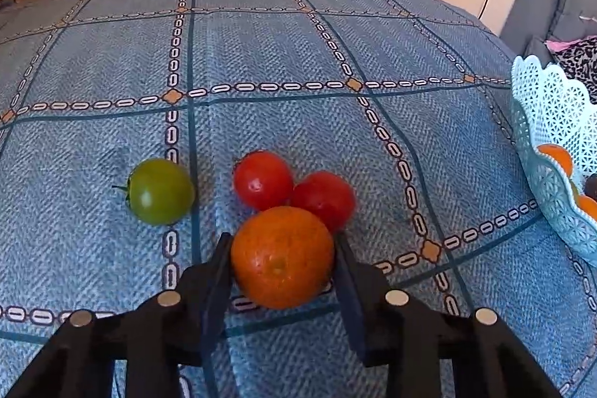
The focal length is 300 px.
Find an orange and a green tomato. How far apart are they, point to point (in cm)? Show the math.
Orange: at (282, 257), depth ≈ 9.6 cm
Green tomato: at (160, 191), depth ≈ 11.6 cm
Difference in the image plane ≈ 5.3 cm
Depth difference = 11.6 - 9.6 = 2.0 cm
Distance = √(difference in the image plane² + depth difference²) = √(5.3² + 2.0²) = 5.7 cm
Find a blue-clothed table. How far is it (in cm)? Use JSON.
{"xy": [237, 59], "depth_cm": 20.7}
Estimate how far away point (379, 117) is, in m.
0.19
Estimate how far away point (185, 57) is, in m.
0.20
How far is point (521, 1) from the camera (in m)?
0.94
